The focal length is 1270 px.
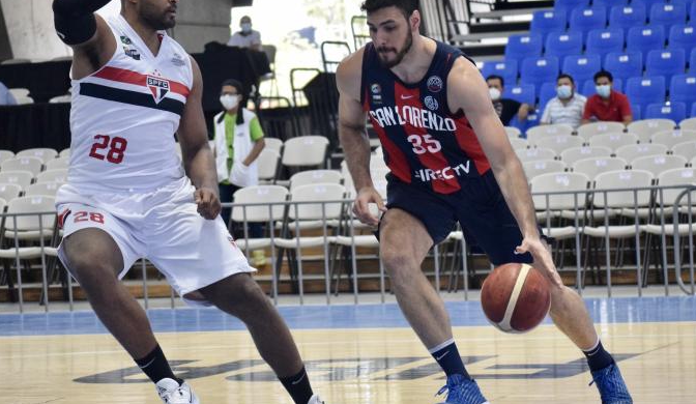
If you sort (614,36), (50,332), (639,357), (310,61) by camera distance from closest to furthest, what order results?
(639,357) → (50,332) → (614,36) → (310,61)

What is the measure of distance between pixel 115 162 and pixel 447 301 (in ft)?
22.2

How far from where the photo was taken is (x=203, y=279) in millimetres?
5059

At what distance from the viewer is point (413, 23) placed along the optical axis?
5.12m

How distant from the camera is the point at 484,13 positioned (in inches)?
870

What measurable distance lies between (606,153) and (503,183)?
8.91m

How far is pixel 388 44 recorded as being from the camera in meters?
5.03

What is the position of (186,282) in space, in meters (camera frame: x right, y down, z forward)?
(-0.64, 0.32, 5.07)

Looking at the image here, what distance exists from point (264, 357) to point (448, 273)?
294 inches

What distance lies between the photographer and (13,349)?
29.8 ft

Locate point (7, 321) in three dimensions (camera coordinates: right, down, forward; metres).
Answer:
(-3.07, 1.08, 11.45)

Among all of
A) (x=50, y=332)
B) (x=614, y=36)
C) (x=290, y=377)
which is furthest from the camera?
(x=614, y=36)

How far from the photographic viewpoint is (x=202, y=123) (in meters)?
5.38

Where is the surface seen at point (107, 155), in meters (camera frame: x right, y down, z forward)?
(-0.96, -0.18, 5.08)

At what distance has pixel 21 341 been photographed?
382 inches

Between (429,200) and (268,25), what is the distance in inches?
1101

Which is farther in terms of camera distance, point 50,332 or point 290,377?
point 50,332

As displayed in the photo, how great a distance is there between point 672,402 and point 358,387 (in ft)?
5.30

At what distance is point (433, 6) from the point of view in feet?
71.1

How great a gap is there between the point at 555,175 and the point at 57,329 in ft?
16.1

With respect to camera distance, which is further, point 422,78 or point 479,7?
point 479,7

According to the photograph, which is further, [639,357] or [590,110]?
[590,110]

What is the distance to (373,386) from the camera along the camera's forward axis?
637 centimetres
